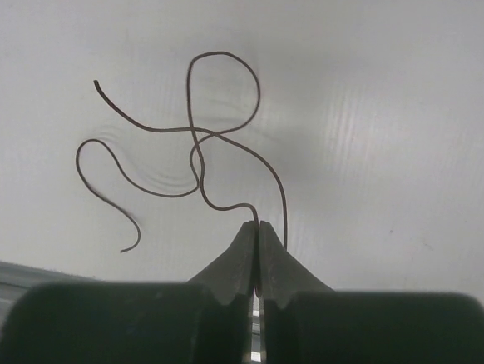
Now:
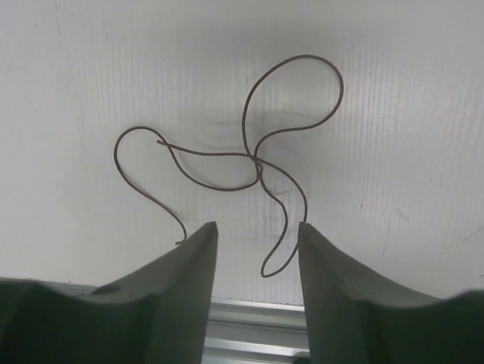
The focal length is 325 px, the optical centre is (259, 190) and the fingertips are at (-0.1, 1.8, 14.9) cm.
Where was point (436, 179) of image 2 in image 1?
[463, 215]
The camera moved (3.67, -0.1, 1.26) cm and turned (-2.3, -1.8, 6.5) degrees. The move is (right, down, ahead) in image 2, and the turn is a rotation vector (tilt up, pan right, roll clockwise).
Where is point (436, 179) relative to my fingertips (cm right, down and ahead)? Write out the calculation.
Same point in image 1: (463, 215)
Lens distortion: small
Corrected for the turn = (463, 215) rotated by (2.3, 1.8, -6.5) degrees = (478, 178)
Disparity in x = 478 - 436 = 42 px
Pixels from centre = 478 - 259 = 219 px
Depth = (focal length × move right - pixels from centre × move ahead) / disparity = (325 × 3.67 - 219 × 1.26) / 42 = (1192.75 - 275.94) / 42 = 916.81 / 42 = 21.8 cm
Right of the camera = (x - centre x) × depth / focal length = (436 - 259) × 21.8 / 325 = 11.9 cm
Down from the camera = (y - centre y) × depth / focal length = (179 - 190) × 21.8 / 325 = -0.7 cm
From the fingertips = (right, down, depth) - fingertips = (11.9, -0.7, 21.8) - (-0.1, 1.8, 14.9) = (12.0, -2.5, 6.9) cm
Would closing now pinch that exact spot? no
